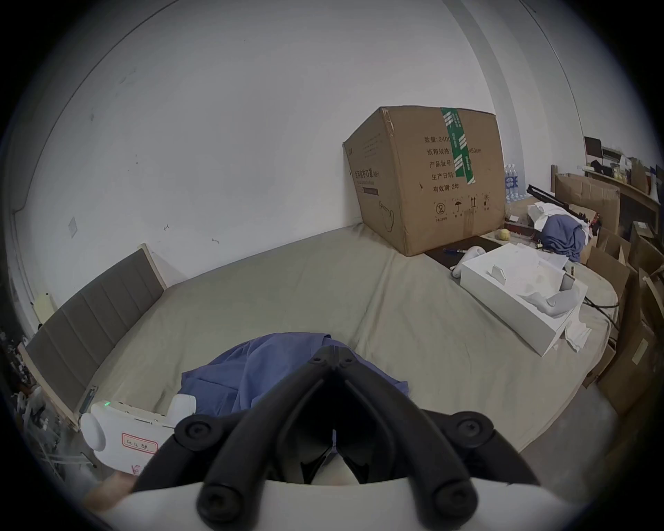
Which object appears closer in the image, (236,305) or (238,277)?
(236,305)

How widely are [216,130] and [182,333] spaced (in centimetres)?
108.6

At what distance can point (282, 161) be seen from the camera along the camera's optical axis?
0.994 m

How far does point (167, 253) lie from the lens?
1070mm

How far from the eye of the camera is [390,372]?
28.9cm

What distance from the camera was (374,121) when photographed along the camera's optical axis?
51.8 centimetres

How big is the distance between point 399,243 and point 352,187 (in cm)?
58.8

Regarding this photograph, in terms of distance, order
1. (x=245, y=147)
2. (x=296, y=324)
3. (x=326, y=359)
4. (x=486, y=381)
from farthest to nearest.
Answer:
1. (x=245, y=147)
2. (x=296, y=324)
3. (x=486, y=381)
4. (x=326, y=359)

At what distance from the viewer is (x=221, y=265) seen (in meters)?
1.175

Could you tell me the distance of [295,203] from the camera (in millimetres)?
1100

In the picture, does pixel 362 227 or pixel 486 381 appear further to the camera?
pixel 362 227

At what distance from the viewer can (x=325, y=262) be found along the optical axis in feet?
2.486

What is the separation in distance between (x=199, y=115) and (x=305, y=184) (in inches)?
32.70

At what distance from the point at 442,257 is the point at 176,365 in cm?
86.9

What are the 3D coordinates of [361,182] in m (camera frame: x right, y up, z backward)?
(0.150, 0.418, -0.926)

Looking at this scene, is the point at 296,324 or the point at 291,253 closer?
the point at 296,324

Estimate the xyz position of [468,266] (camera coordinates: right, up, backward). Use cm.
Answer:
(31.8, -0.1, -38.9)

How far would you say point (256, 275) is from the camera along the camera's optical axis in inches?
32.73

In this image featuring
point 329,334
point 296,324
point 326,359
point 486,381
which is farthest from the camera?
point 296,324

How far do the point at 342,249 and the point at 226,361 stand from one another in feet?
2.030

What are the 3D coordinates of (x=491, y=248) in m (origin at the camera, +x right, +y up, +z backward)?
(0.553, 0.061, -0.532)

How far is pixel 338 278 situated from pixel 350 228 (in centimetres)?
56.2

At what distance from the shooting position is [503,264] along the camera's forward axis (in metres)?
0.343
